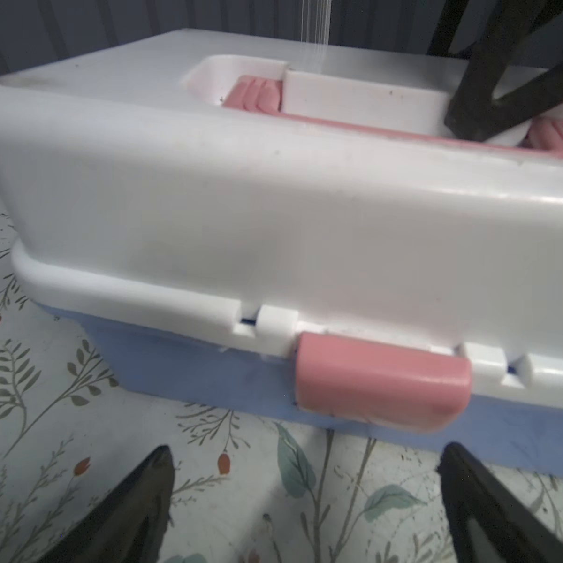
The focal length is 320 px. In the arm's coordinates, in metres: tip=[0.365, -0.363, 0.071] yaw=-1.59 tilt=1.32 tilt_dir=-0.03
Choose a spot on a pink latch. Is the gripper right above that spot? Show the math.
Pink latch: at (358, 380)
Going straight down, the gripper lands at: (300, 521)
Offset right in the picture ≈ 0.014 m
Offset up in the picture ≈ 0.013 m
Picture right, in the arm's axes = (cos(yaw), sin(yaw)) = (cos(-1.59), sin(-1.59)) = (-0.019, -1.000)
Picture up, in the arm's axes = (-sin(yaw), cos(yaw)) = (1.000, -0.019)
Move = offset right × picture right + offset up × picture up = 0.014 × (-0.019, -1.000) + 0.013 × (1.000, -0.019) = (0.013, -0.014) m
Goal = tip + move = (0.365, -0.363) + (0.013, -0.014) = (0.378, -0.377) m
Distance to move = √(0.013² + (-0.014)²) = 0.019 m
Lined up (within 0.02 m)? 0.019 < 0.02, so yes
